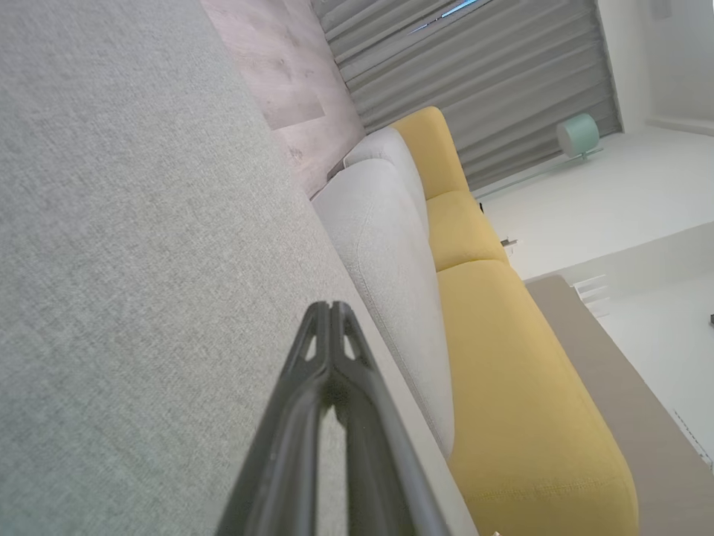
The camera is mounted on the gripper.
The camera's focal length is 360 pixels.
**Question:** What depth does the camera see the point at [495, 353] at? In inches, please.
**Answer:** Roughly 44.3in.

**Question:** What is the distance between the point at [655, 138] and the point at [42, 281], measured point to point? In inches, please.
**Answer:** About 147.7in.

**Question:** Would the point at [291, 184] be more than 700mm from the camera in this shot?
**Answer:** no

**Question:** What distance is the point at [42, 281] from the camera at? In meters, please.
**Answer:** Around 0.109m.

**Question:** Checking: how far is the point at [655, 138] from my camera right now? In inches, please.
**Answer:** It's about 113.1in away.

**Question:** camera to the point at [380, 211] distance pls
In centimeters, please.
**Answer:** Close to 89.6cm.

